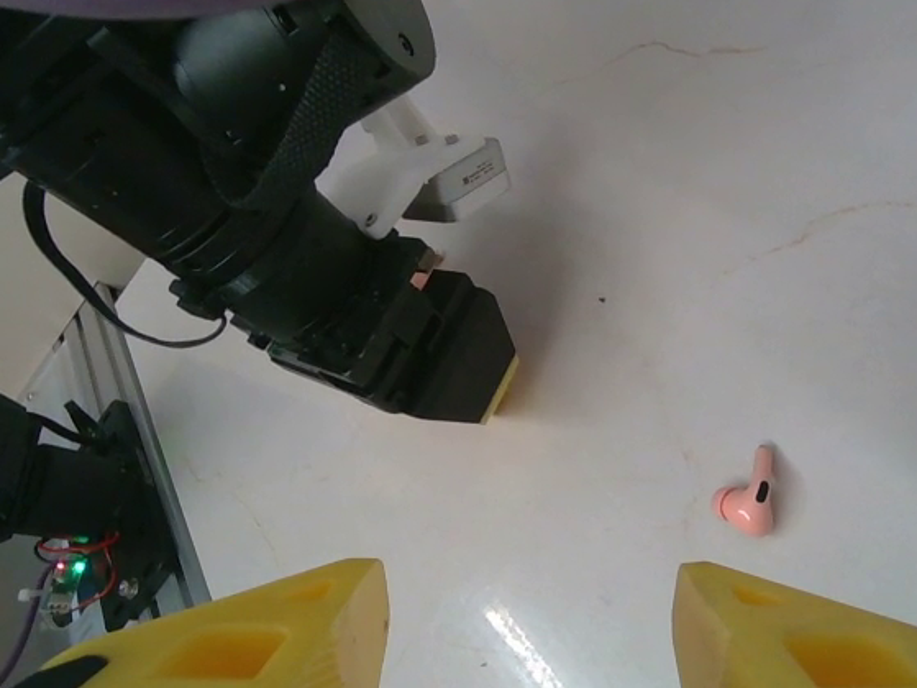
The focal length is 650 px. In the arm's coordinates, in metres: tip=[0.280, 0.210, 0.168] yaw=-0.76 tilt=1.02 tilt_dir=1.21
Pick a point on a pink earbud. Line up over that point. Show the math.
Pink earbud: at (745, 508)
Where the gripper would land: (780, 629)
Gap right in the picture ~ -0.003 m
Gap up in the picture ~ 0.038 m
Picture right, in the arm's axes = (cos(yaw), sin(yaw)) = (cos(-0.76), sin(-0.76)) = (0.725, -0.689)
Picture up, in the arm's axes = (-sin(yaw), cos(yaw)) = (0.689, 0.725)
Move = gap right * picture right + gap up * picture up = -0.003 * (0.725, -0.689) + 0.038 * (0.689, 0.725) = (0.024, 0.030) m
Target = tip + move = (0.280, 0.210) + (0.024, 0.030) = (0.304, 0.240) m
Distance to move = sqrt(0.024**2 + 0.030**2) = 0.038 m
Lined up before moving (within 0.02 m)? 0.038 >= 0.02, so no
